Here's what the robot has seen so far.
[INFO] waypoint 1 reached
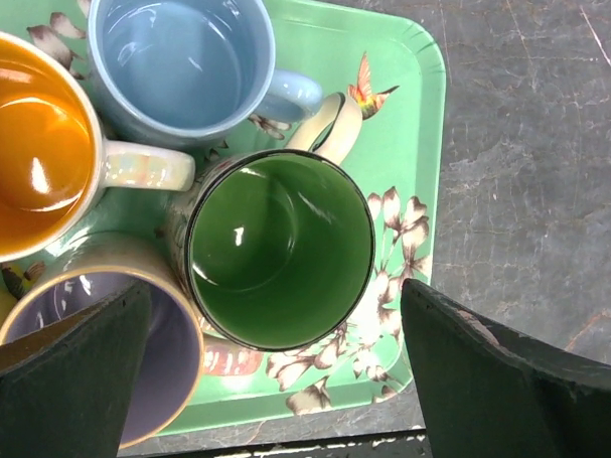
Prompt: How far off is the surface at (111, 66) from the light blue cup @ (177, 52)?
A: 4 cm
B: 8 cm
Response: A

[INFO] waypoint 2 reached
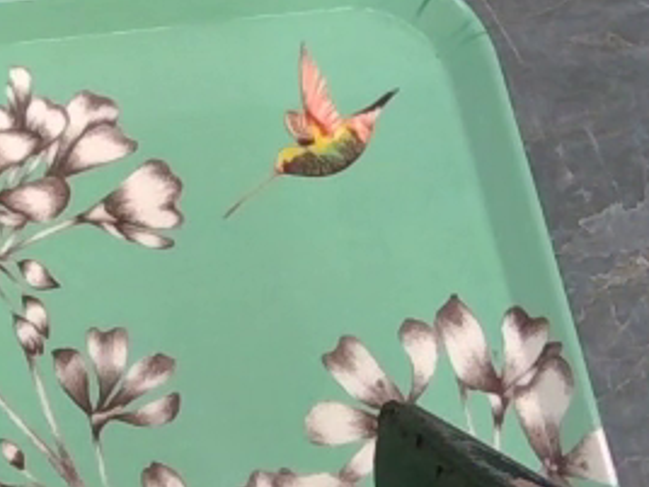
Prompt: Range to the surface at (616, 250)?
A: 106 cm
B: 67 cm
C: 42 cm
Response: C

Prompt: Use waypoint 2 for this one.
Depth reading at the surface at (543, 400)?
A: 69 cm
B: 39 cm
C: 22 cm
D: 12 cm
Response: B

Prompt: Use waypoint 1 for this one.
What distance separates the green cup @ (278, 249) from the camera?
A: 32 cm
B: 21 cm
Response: A

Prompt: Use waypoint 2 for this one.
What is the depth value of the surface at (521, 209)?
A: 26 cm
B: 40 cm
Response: B

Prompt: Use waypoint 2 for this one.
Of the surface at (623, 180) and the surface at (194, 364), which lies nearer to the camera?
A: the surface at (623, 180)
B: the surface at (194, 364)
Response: B

